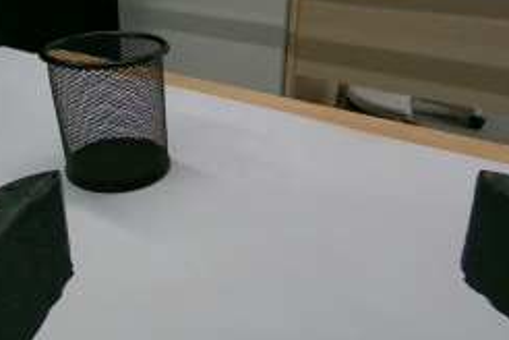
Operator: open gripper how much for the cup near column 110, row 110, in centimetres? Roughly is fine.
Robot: 7 centimetres
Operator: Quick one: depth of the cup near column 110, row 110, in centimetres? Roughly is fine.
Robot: 30 centimetres
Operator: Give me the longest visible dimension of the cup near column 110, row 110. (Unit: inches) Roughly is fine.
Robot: 5 inches
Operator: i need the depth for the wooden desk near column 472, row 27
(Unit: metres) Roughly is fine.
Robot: 1.24 metres
